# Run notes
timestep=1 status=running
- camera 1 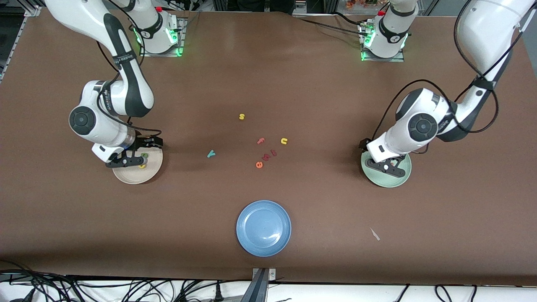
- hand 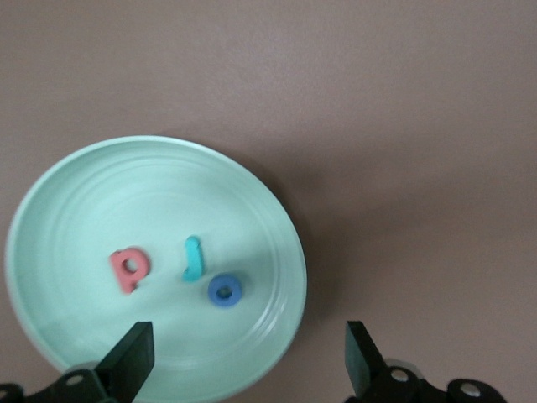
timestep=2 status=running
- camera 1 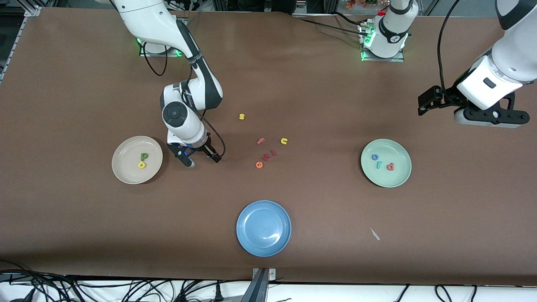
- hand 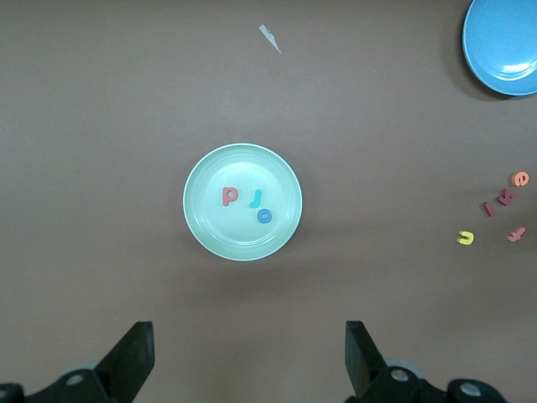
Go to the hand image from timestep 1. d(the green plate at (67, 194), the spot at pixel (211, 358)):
15.4 cm
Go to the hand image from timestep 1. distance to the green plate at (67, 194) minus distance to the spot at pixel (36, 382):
-5.1 cm
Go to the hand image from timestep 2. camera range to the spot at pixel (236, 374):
60.7 cm
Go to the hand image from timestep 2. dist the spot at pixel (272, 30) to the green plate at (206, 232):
35.1 cm
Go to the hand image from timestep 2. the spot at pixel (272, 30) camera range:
53.0 cm
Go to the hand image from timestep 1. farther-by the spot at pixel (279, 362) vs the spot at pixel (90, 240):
3.5 cm
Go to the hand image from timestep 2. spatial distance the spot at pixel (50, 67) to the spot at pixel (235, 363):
60.2 cm
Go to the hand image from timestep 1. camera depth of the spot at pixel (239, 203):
21.6 cm
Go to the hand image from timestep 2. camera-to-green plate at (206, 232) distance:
55.4 cm
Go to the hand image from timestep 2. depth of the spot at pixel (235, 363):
60.4 cm
